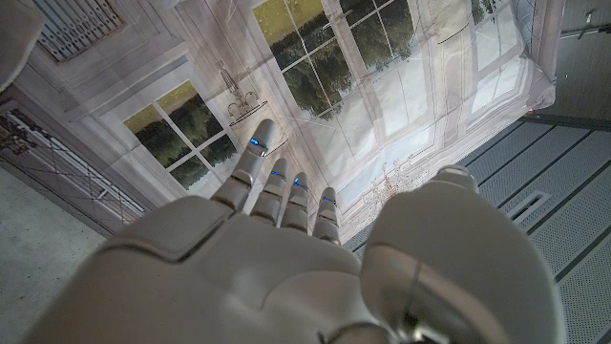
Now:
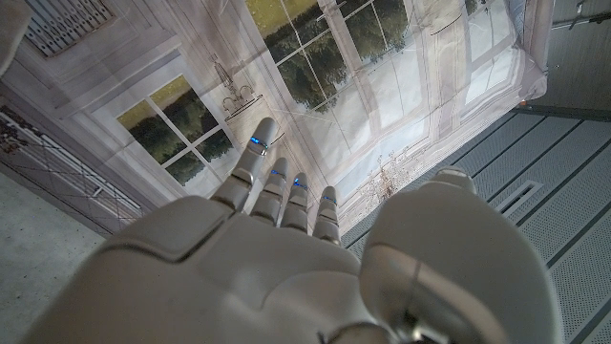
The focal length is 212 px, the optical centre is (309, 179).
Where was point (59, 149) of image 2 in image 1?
[67, 152]
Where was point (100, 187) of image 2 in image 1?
[105, 190]
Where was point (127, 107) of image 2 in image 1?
[134, 111]
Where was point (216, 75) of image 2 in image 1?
[222, 82]
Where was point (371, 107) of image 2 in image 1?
[376, 115]
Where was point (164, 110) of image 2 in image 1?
[170, 115]
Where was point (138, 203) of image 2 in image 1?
[142, 205]
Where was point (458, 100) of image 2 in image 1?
[464, 109]
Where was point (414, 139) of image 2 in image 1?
[419, 148]
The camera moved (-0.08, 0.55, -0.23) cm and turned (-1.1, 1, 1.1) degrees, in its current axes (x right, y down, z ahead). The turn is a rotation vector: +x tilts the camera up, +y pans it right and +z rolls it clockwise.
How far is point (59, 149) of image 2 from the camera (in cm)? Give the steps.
Match in image 1: (67, 152)
Lens distortion: small
Without the rotation = (67, 152) rotated by (1.1, -1, -1.1) degrees = (57, 152)
Parallax in y = 152 − 149 = 3 px, too small to triangulate
Estimated depth ≈ 42.0 cm
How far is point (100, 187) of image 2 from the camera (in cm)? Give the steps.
Match in image 1: (105, 190)
Lens distortion: small
Without the rotation = (105, 190) rotated by (1.1, -1, -1.1) degrees = (98, 190)
Parallax in y = 190 − 187 = 3 px, too small to triangulate
Estimated depth ≈ 47.3 cm
